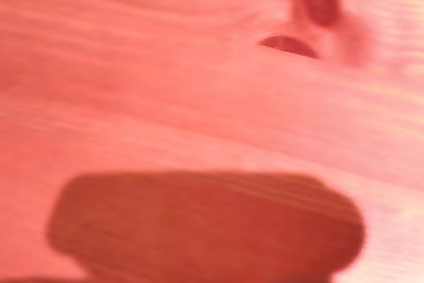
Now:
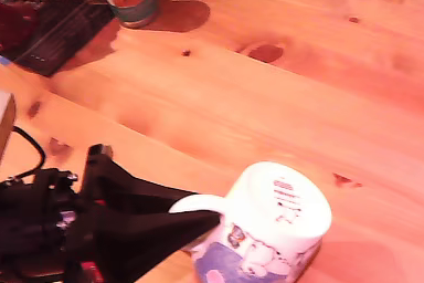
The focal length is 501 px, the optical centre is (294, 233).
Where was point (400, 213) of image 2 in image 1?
[46, 25]
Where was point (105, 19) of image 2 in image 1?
out of view
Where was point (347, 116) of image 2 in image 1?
out of view
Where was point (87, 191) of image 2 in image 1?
out of view
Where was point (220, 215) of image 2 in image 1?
out of view
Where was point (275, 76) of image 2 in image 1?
out of view
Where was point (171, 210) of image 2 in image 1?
out of view
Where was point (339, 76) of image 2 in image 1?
out of view
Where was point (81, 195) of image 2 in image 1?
out of view
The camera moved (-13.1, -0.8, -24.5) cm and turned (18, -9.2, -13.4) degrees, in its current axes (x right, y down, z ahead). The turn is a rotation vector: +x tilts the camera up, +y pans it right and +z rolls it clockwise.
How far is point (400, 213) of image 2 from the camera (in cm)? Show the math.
Match in image 1: (46, 25)
Lens distortion: small
Corrected for the turn = (46, 25) rotated by (-18, 9.2, 13.4) degrees = (185, 163)
Disparity in x = 185 − 400 = -215 px
Pixels from centre = 185 − 294 = -109 px
Depth = (focal length × move right − pixels from centre × move ahead) / disparity = (501 × (-13.1) − (-109) × (-24.5)) / (-215) = (-6563.1 − 2670.5) / (-215) = -9233.6 / (-215) = 42.9 cm
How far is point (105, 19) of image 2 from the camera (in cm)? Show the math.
Match in image 1: out of view, so can't triangulate
Depth by eye ≈ 61.0 cm
